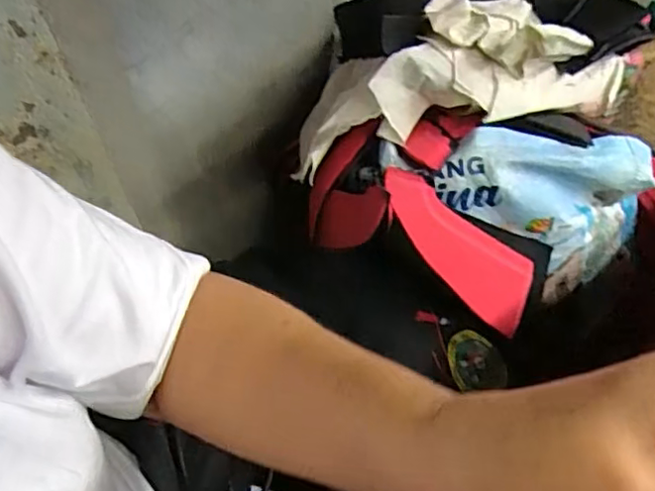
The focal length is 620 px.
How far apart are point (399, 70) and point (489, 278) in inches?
7.92

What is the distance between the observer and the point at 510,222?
0.56 m

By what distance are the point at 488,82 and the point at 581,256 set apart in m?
0.19

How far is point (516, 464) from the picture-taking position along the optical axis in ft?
0.57

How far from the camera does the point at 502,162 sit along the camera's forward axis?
1.764ft

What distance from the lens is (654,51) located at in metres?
0.92

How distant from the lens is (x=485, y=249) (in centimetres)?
55.3

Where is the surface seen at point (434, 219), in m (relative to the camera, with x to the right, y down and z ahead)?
(0.094, -0.023, 0.537)

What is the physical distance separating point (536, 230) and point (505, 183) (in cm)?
5.4

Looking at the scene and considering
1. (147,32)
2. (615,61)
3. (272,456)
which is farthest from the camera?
(615,61)

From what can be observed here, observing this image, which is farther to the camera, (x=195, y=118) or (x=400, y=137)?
(x=195, y=118)

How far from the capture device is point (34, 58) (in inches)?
17.56

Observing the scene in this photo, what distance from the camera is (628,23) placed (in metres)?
0.52

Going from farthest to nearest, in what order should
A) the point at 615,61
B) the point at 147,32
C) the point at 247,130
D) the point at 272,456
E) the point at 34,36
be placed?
the point at 247,130
the point at 615,61
the point at 147,32
the point at 34,36
the point at 272,456

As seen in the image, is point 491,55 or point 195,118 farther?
point 195,118

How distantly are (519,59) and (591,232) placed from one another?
174 millimetres

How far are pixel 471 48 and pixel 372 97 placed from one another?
0.341 feet

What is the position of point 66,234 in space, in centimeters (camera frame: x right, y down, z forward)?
(-11.3, -0.5, 26.9)

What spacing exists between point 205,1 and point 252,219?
11.81 inches

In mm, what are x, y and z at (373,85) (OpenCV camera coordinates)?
(40, -141, 544)

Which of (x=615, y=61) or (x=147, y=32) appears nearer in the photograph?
(x=147, y=32)

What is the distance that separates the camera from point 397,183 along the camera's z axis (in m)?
0.54

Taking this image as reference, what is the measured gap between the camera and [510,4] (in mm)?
580
